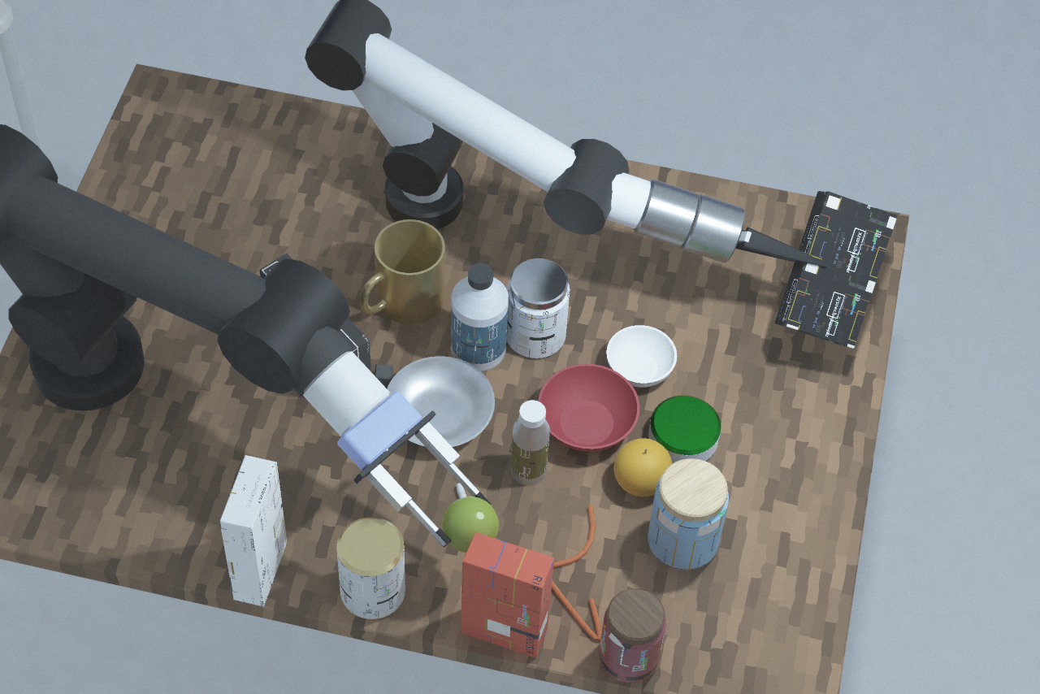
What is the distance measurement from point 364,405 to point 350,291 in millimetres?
363

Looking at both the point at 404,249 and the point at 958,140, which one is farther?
the point at 958,140

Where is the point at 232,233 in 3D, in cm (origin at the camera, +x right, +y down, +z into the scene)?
(-37.1, -14.7, 254.3)

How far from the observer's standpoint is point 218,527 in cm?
229.2

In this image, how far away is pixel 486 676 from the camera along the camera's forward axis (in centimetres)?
322.7

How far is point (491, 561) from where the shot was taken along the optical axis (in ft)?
6.855

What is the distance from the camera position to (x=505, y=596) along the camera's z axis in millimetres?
2115

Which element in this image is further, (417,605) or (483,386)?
(483,386)

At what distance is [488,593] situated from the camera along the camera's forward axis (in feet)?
6.971

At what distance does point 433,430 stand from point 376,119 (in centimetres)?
44.5

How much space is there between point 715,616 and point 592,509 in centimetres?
19.4

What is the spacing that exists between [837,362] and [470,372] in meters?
0.461

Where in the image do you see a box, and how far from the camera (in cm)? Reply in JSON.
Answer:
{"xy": [846, 274], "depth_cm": 236.4}

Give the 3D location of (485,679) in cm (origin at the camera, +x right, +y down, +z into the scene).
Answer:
(-5.7, 54.5, 322.3)

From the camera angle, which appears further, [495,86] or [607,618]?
[495,86]

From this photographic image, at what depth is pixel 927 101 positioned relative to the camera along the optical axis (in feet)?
13.115

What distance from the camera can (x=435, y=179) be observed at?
246.5 centimetres

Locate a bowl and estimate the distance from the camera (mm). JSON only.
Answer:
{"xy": [589, 407], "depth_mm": 2401}

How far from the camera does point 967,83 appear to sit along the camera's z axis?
158.66 inches
